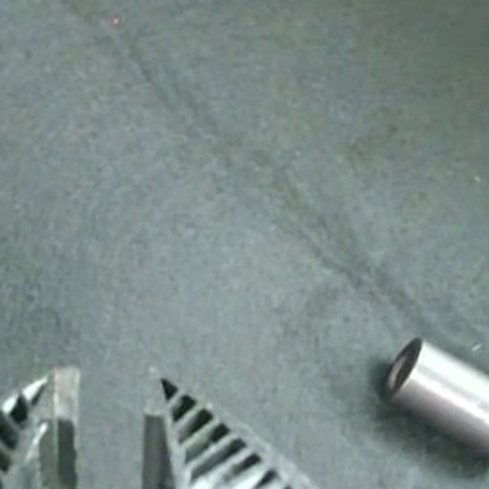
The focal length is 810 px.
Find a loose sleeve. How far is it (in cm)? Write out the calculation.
Location: (461, 398)
Edge pixels: (444, 435), (481, 373)
Apparent size = √((481 - 444)² + (435 - 373)²) = 72 px
Real size ≈ 1.7 cm
Distance = focal length × real size / apparent size = 810 × 1.7 / 72 = 19.1 cm
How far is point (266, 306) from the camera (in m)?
0.207
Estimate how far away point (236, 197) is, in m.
0.221
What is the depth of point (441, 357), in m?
0.199
